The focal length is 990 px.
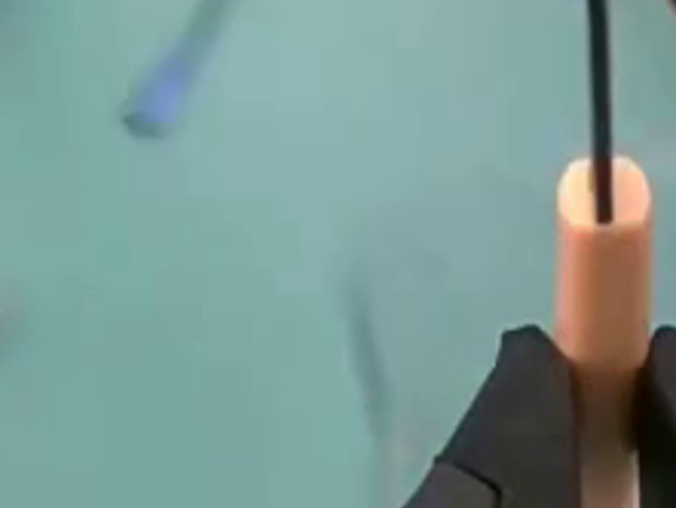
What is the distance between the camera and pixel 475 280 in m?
0.360

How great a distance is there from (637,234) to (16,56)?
0.471m

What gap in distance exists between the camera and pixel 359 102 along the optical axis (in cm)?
43.6

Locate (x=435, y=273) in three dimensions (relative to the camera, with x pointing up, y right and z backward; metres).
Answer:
(-0.007, 0.037, -0.367)

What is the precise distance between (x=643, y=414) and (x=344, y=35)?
1.306ft

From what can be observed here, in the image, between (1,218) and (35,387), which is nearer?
(35,387)

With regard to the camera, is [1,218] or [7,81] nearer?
[1,218]

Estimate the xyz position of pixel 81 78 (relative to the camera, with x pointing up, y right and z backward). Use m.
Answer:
(0.084, -0.119, -0.492)

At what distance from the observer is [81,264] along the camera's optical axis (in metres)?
0.415

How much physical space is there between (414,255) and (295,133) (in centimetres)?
9.2

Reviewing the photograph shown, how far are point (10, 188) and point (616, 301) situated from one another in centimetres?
39.8

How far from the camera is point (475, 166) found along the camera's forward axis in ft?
1.297

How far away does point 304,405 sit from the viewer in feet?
1.137

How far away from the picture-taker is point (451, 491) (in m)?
0.070

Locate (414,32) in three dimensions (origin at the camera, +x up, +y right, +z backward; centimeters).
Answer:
(10.2, 3.6, -45.7)

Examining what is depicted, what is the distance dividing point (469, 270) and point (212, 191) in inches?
4.71

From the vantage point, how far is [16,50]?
1.698 feet

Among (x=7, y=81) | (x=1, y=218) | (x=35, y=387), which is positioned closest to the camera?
(x=35, y=387)

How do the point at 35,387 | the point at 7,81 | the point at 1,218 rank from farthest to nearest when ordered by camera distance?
the point at 7,81
the point at 1,218
the point at 35,387

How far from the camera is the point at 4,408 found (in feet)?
1.243

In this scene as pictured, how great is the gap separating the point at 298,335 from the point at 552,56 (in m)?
0.167

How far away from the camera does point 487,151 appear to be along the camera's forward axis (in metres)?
0.400
